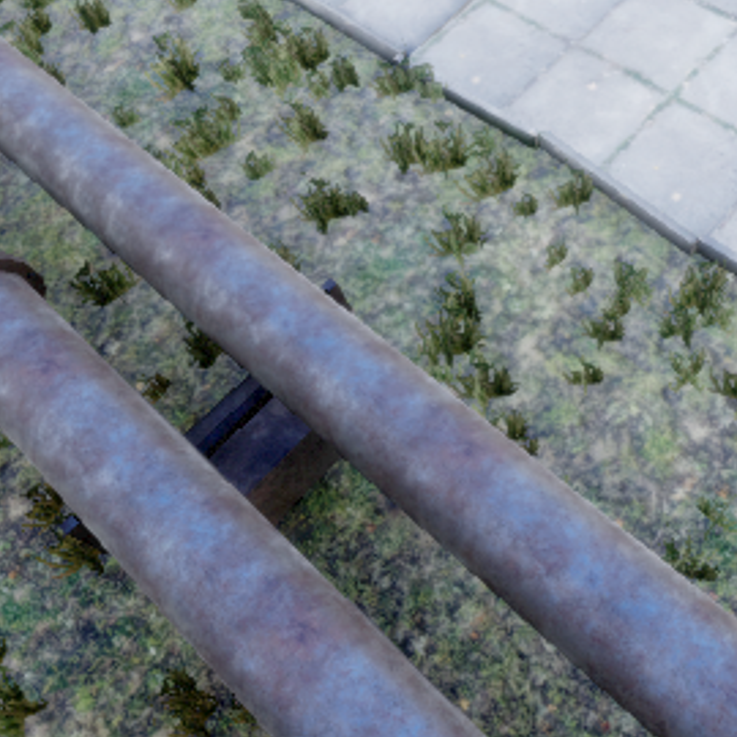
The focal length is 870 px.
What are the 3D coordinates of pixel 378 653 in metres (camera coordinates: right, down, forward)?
(0.08, 1.19, 3.95)

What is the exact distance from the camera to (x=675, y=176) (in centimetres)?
597

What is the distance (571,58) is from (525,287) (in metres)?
2.21

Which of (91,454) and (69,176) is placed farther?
(69,176)

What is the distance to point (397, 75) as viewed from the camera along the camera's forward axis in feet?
22.4

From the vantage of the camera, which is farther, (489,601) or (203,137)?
(203,137)

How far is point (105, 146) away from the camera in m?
5.66

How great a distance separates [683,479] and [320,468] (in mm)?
2191

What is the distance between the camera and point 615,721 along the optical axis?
462cm

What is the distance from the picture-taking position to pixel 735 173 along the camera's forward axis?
5.84 m

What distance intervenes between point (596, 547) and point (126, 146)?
379 centimetres

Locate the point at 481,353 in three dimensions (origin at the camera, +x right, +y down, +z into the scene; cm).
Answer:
(73, -11, 552)

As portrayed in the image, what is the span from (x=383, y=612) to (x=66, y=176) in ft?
10.4

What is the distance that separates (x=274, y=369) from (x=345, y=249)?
1.96 meters

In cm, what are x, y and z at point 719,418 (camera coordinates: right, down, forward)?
(215, 32, 512)

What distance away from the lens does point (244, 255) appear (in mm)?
5011

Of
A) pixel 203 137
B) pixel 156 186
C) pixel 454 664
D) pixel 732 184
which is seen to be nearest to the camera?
pixel 454 664

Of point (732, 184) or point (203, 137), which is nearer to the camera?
point (732, 184)

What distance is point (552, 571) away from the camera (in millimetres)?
3778

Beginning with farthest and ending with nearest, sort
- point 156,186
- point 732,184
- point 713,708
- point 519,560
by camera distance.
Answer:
point 732,184 > point 156,186 > point 519,560 > point 713,708

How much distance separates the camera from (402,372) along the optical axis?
14.6 feet

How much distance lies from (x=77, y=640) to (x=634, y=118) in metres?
4.99

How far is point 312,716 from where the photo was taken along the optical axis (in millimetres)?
3826
